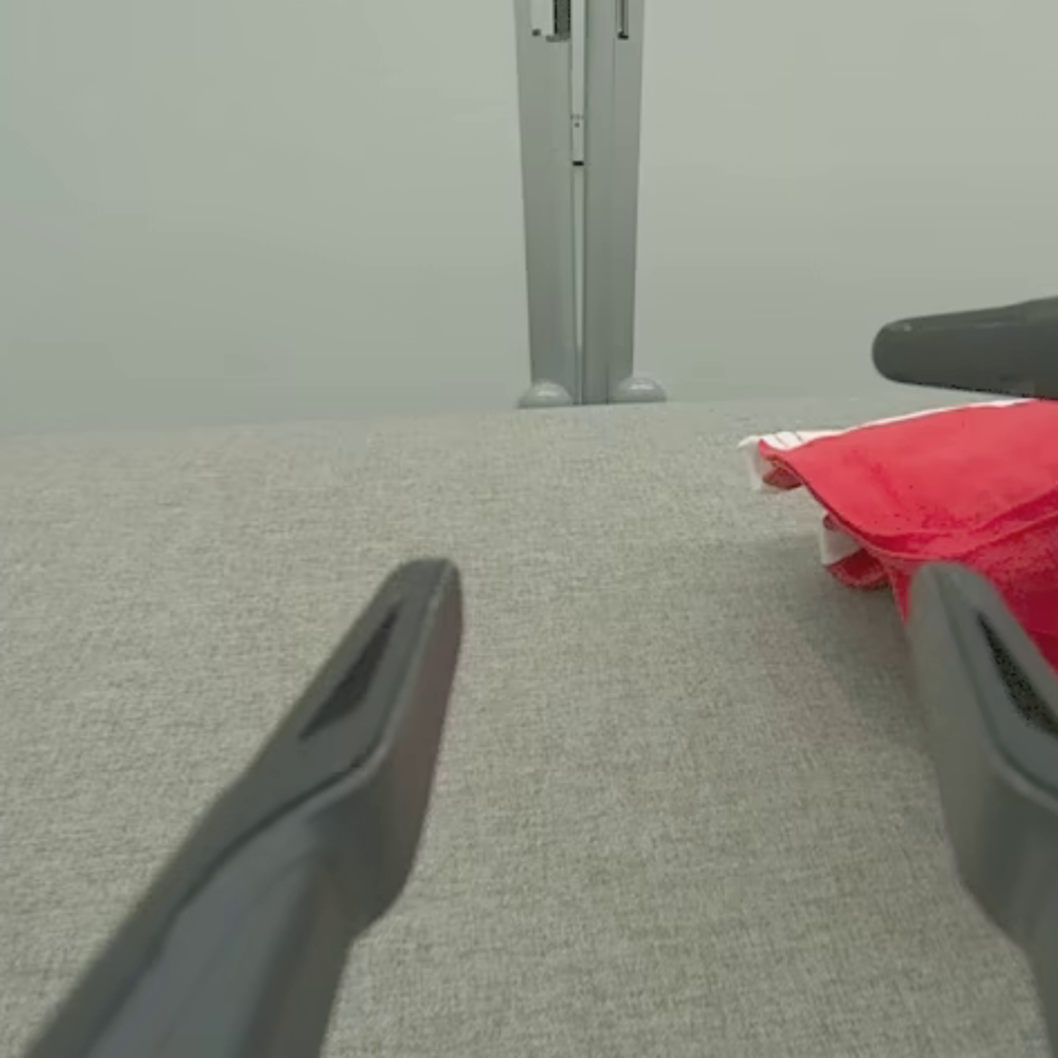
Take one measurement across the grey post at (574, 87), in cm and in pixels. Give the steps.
Physical size ≈ 7.7 cm
Edges: (520, 88), (643, 86)
Size in the image = √((643 − 520)² + (88 − 86)²) = 123 px
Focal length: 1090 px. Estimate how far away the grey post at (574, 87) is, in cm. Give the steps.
Depth = focal length × physical size / size in the image = 1090 × 7.7 / 123 = 68.2 cm
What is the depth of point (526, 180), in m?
0.703
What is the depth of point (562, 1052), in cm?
20.2
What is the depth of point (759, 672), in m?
0.291
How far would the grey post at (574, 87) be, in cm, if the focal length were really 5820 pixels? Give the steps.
Depth = focal length × physical size / size in the image = 5820 × 7.7 / 123 = 364.3 cm
